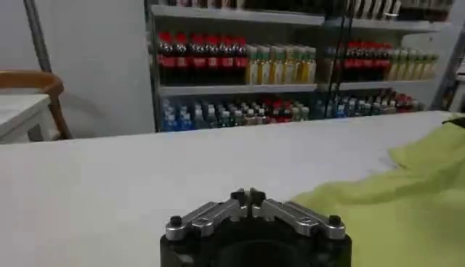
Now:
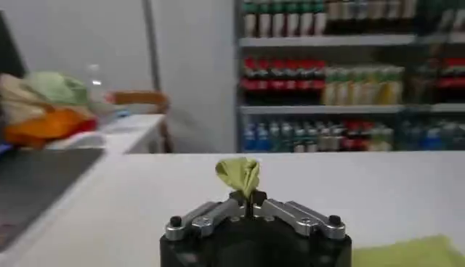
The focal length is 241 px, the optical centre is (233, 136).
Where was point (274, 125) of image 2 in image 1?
[197, 107]
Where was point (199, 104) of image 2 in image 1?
[106, 89]
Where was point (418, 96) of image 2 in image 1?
[327, 76]
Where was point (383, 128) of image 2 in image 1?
[301, 106]
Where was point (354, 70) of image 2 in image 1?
[274, 49]
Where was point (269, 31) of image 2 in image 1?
[188, 1]
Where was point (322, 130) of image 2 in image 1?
[248, 111]
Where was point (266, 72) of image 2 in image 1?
[184, 47]
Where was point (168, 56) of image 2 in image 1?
[57, 27]
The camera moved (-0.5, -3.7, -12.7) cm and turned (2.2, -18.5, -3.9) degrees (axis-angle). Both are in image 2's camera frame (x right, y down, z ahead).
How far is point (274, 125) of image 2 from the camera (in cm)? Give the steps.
In image 1: (197, 107)
Lens distortion: small
With the camera's turn undone = (197, 107) rotated by (-2.2, 18.5, 3.9) degrees = (277, 117)
Shift in y = 117 − 125 = -8 px, too small to triangulate
Depth by eye ≈ 144.8 cm
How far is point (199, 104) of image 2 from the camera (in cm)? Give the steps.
In image 1: (106, 89)
Lens distortion: small
With the camera's turn undone = (106, 89) rotated by (-2.2, 18.5, 3.9) degrees = (197, 98)
Shift in y = 98 − 104 = -6 px, too small to triangulate
Depth by eye ≈ 193.7 cm
